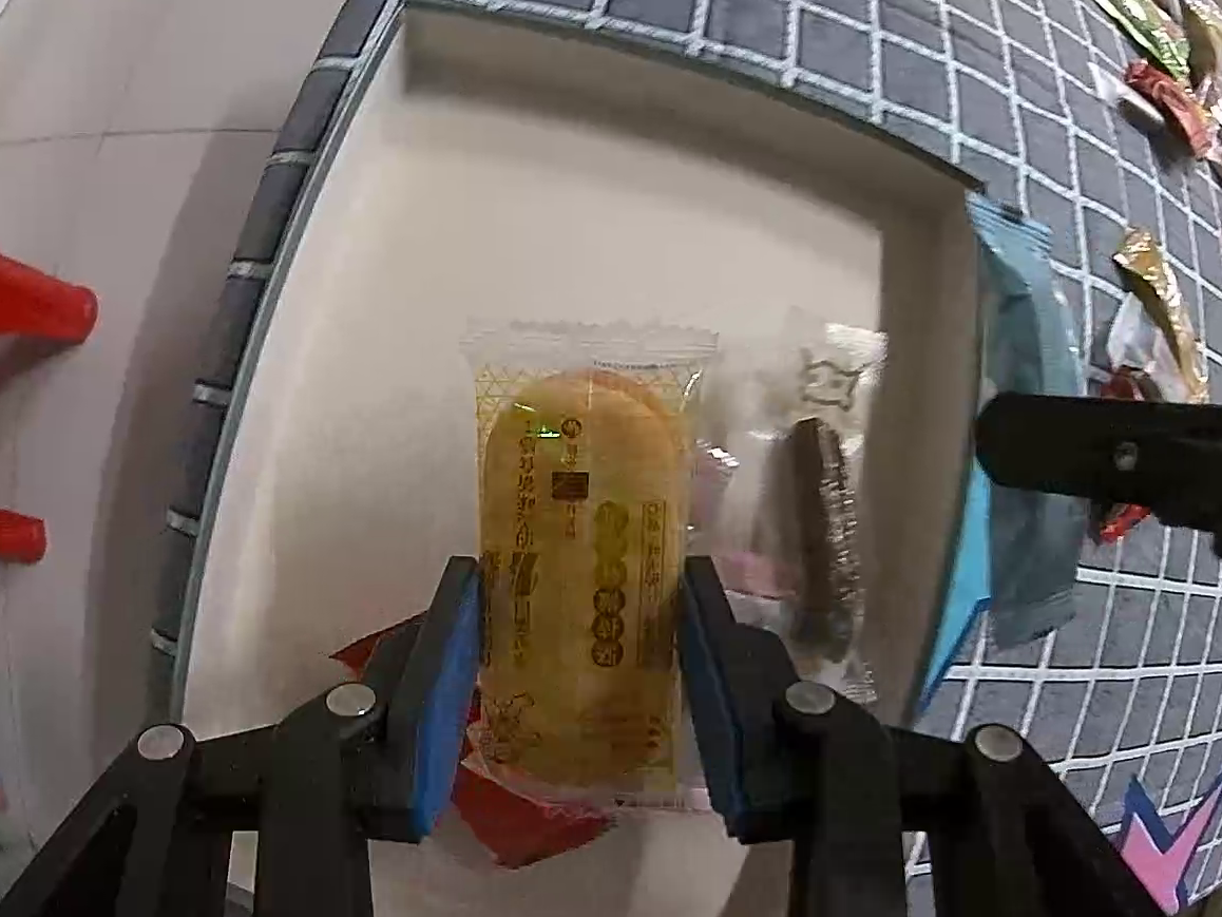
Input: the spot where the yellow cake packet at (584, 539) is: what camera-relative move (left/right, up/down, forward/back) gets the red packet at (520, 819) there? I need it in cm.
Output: 1.8 cm right, 9.9 cm up, 5.7 cm back
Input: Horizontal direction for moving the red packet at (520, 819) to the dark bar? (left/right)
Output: right
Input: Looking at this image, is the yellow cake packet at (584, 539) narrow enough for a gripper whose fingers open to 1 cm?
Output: no
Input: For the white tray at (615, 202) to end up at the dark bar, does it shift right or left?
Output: right
